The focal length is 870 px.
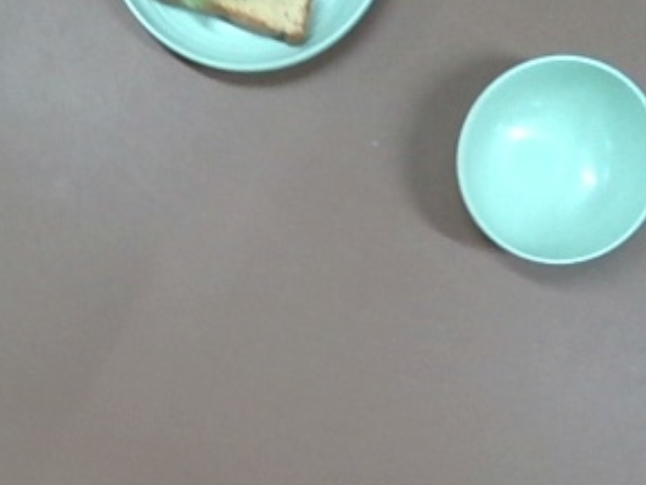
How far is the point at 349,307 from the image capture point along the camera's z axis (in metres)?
0.633

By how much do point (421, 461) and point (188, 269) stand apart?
222 millimetres

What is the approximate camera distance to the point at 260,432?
2.052 ft

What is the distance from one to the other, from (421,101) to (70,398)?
1.090ft

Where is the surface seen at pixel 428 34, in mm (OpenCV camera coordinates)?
(73, -144, 643)

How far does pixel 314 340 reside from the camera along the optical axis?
2.069ft

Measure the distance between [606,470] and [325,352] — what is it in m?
0.227

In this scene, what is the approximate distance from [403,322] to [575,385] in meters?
0.135

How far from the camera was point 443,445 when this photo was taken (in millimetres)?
633

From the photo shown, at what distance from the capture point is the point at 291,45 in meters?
0.626

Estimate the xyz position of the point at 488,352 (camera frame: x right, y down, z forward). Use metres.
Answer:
(0.120, 0.081, 0.638)

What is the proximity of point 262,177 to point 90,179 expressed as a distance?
124mm

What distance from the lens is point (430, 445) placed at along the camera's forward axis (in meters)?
0.633

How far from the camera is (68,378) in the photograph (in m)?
0.619

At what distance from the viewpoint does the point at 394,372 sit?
63.3cm

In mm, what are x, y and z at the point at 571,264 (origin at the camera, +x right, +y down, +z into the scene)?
(178, 18, 643)

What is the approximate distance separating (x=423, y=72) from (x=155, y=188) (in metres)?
0.208

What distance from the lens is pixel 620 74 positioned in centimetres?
60.0
